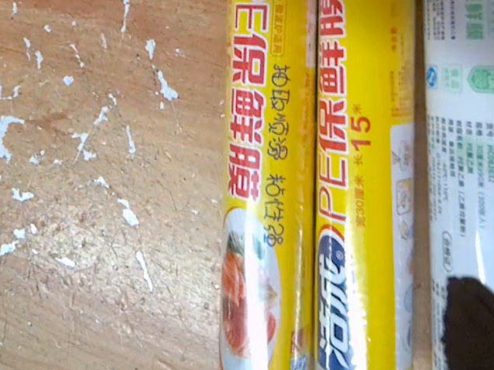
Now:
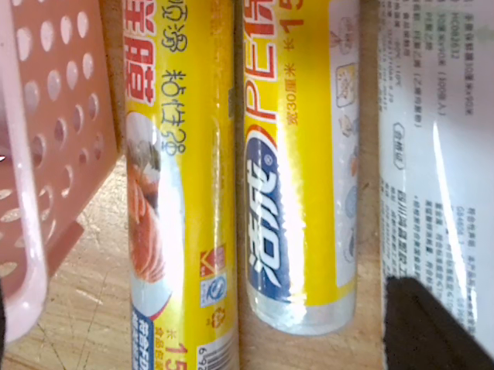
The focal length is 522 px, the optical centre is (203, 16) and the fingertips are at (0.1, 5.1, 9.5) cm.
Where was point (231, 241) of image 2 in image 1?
[308, 326]
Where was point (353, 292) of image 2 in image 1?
out of view
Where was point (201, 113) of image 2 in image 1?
[291, 212]
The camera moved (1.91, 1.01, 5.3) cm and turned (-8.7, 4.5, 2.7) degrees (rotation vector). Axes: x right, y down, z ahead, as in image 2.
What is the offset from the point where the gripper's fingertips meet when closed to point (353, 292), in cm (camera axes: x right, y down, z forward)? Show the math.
Match in image 1: out of view, so can't triangulate
Depth by eye ≈ 17.9 cm
Right of the camera ≈ 5.2 cm
Down from the camera ≈ 8.8 cm
From the fingertips = (right, down, depth) - fingertips = (5.2, 8.8, 17.9) - (0.1, 5.1, 9.5) = (5.1, 3.7, 8.4) cm
Is that point where the fingertips would close? no
